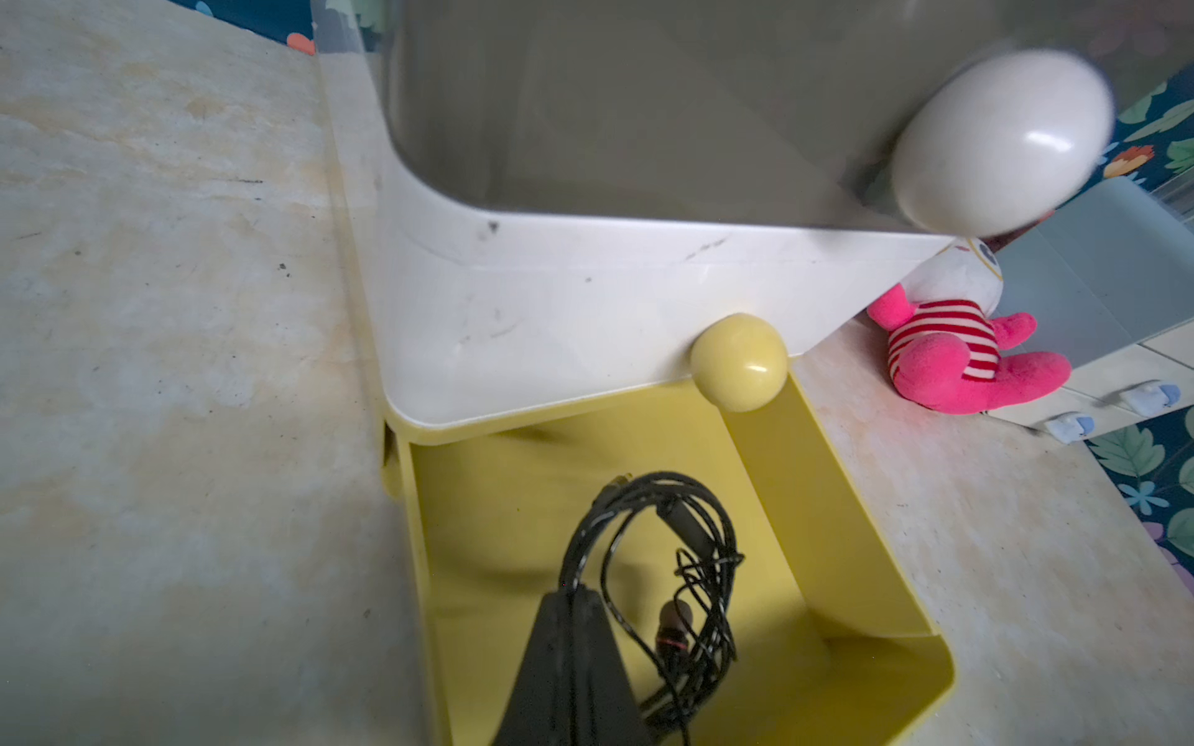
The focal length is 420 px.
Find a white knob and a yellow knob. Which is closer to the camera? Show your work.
White knob: at (1001, 146), depth ≈ 6.8 cm
Yellow knob: at (740, 353), depth ≈ 12.0 cm
Compare the depths: 6.8 < 12.0
Closer to the camera: white knob
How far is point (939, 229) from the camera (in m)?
0.083
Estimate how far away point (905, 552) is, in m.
0.276
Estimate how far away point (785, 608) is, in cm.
21.2
